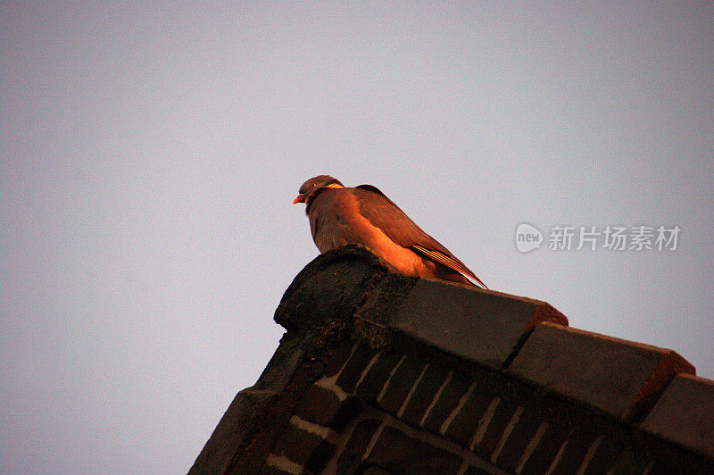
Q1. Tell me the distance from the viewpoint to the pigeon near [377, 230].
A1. Approximately 129.0cm.

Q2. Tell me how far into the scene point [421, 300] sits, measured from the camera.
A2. Approximately 80.8cm.

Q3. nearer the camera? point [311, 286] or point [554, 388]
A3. Point [554, 388].

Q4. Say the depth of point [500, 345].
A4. Approximately 73.9cm.

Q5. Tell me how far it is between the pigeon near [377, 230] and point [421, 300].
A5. Approximately 48.9cm.

